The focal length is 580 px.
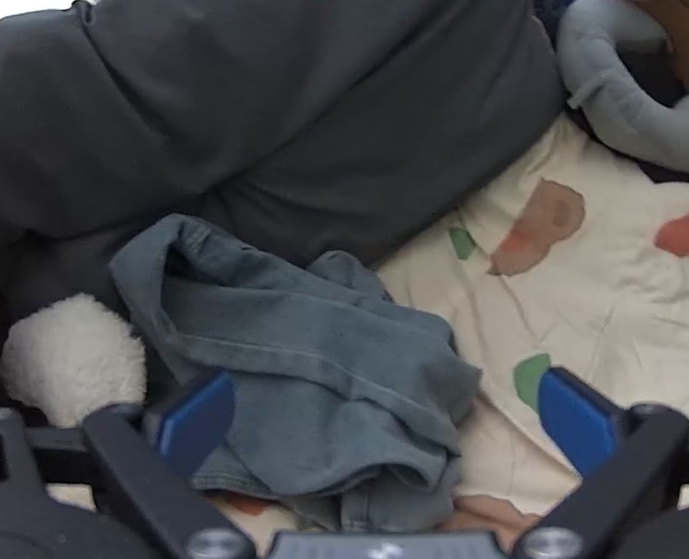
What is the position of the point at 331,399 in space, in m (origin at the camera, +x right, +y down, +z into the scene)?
(-0.012, 0.106, 0.491)

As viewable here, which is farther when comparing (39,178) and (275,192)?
(275,192)

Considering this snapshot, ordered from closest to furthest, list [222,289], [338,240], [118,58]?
[118,58], [222,289], [338,240]

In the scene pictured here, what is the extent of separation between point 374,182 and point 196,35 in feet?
0.851

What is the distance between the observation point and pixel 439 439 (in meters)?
0.477

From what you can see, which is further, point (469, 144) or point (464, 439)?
point (469, 144)

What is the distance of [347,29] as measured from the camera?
522 millimetres

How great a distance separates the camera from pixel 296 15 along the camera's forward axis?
1.628 feet

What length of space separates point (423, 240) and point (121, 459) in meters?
0.640

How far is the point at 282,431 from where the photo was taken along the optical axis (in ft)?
1.592

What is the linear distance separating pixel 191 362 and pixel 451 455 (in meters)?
0.252

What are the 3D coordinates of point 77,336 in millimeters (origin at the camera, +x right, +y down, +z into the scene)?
(-226, 51, 439)

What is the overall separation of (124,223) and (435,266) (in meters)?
0.362

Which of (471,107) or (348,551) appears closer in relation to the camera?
(348,551)

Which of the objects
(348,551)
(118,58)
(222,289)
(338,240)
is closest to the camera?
(348,551)

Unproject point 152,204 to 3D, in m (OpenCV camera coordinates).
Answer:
(-0.180, -0.067, 0.504)

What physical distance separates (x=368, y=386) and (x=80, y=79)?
36.4cm

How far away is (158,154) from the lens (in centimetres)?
48.0

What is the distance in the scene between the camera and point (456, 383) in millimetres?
498

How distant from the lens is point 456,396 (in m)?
0.504

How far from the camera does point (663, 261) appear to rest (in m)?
0.615

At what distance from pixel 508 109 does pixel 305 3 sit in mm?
288

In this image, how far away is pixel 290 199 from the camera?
1.899ft
